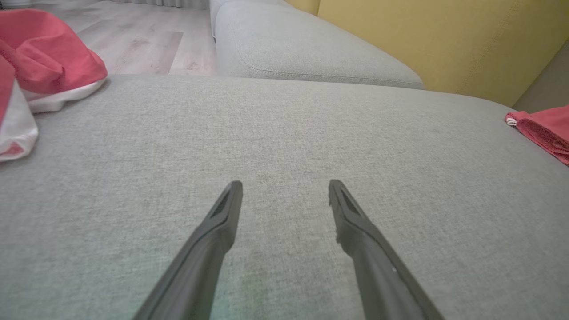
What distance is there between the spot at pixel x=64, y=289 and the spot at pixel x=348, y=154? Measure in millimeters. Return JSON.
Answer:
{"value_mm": 191}
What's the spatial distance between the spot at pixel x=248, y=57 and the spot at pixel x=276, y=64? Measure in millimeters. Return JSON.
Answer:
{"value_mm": 75}
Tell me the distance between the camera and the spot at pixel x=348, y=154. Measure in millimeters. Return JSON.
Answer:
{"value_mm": 185}
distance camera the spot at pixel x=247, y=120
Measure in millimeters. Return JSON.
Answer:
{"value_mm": 202}
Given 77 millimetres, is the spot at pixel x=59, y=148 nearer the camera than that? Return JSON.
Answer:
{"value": false}
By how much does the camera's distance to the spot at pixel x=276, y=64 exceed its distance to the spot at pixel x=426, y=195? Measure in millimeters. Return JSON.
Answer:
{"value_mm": 321}
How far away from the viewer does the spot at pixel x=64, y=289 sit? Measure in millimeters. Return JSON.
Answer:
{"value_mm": 88}
